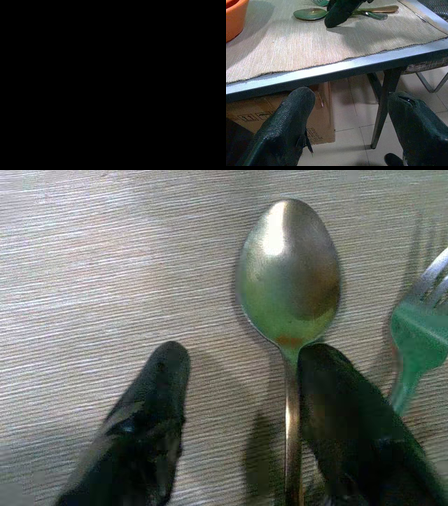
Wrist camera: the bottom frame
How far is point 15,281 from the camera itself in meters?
0.107

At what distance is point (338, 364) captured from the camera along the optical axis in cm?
8.7

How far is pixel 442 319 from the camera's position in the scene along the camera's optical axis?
0.102m

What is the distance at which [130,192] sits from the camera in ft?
0.399

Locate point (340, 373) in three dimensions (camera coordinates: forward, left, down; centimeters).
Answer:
(8.2, -3.4, 1.1)

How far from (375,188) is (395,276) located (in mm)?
45

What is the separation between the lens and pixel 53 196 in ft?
0.393

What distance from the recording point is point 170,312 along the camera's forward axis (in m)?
0.105

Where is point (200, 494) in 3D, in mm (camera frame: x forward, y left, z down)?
(86, 7, 49)

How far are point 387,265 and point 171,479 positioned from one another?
0.111 m

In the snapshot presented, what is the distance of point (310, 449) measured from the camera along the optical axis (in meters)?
0.093

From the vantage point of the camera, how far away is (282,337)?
11.3 centimetres

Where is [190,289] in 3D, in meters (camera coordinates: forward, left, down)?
(0.108, 0.013, -0.017)

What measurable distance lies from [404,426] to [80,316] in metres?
0.105

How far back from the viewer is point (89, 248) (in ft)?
0.370

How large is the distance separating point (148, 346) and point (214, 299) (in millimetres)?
30

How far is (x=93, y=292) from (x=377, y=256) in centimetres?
11.3

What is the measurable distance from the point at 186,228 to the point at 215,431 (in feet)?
0.262
